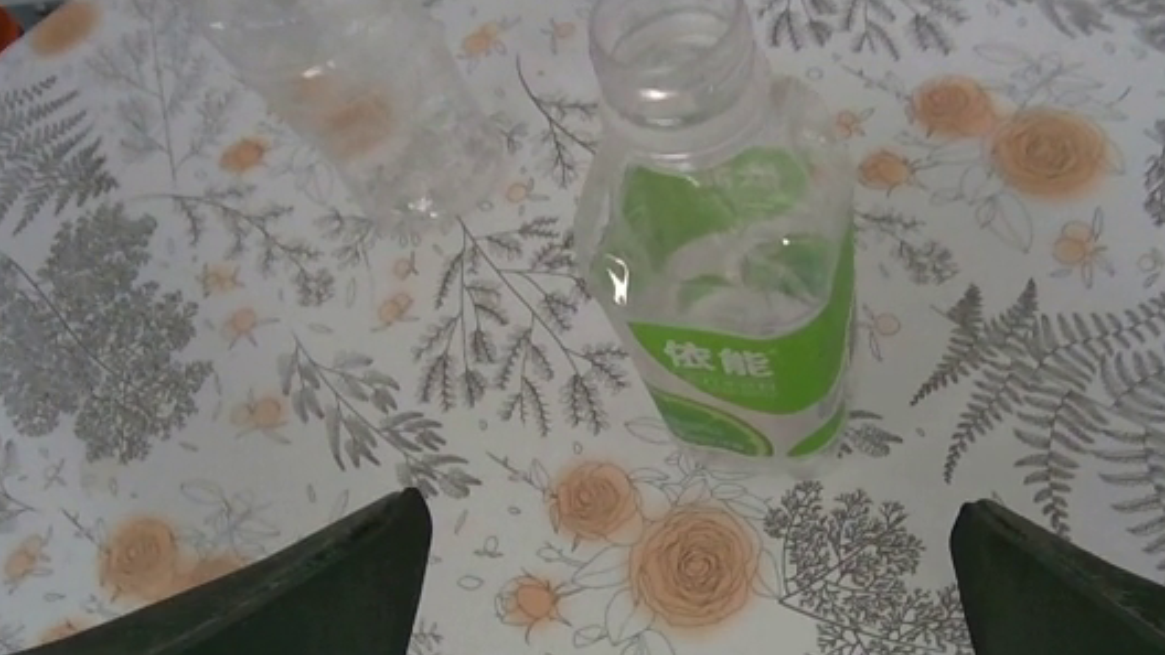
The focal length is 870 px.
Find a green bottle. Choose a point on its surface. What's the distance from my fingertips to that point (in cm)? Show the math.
Where the fingertips would meet: pixel (689, 518), depth: about 14.9 cm
Green bottle: pixel (724, 256), depth: about 18.9 cm
Ahead = object depth - fingertip depth = 18.9 - 14.9 = 4.0 cm
Right of the fingertips: about 0.7 cm
Down from the fingertips: about -5.2 cm
Distance = sqrt(ahead^2 + right^2 + down^2) = sqrt(4.0^2 + 0.7^2 + (-5.2)^2) = 6.6 cm
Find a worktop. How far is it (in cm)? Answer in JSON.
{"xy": [1137, 389], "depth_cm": 27.1}
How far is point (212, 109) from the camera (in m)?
0.415
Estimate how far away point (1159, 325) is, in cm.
27.8
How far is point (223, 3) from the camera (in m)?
0.262
